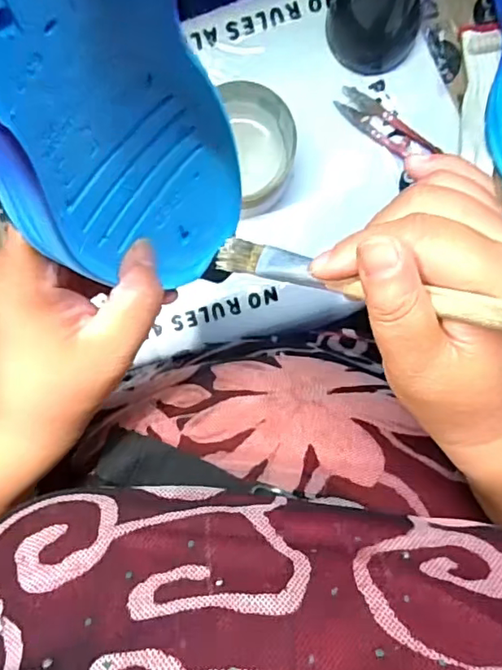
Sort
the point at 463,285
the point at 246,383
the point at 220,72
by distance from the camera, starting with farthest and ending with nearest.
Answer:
the point at 220,72 > the point at 246,383 > the point at 463,285

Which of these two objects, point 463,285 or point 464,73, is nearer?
point 463,285

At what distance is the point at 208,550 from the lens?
0.199 m

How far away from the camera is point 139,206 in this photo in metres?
0.255

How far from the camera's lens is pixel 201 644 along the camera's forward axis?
0.163m

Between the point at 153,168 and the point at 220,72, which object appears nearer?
the point at 153,168

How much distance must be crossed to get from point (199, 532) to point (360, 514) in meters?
0.074

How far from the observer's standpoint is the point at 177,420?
0.316 m

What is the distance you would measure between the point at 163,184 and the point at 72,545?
160 millimetres

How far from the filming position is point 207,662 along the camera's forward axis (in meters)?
0.159

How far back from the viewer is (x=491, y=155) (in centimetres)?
46.7

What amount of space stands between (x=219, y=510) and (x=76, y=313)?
109mm

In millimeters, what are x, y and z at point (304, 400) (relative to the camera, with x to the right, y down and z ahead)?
(31, 39, 320)

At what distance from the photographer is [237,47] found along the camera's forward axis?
475 millimetres

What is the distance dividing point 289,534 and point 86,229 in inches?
5.78

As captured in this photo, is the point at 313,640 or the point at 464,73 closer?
the point at 313,640

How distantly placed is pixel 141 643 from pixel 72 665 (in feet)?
0.070

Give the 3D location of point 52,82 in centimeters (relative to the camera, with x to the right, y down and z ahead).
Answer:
(-5.9, -7.2, 17.4)

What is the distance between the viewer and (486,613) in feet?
0.615

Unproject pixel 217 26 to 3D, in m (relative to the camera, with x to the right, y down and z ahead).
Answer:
(-0.027, -0.237, 0.476)

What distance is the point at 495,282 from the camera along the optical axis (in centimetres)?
21.0

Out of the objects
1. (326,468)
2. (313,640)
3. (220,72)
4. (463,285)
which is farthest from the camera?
(220,72)

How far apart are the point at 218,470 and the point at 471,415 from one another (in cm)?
12.8
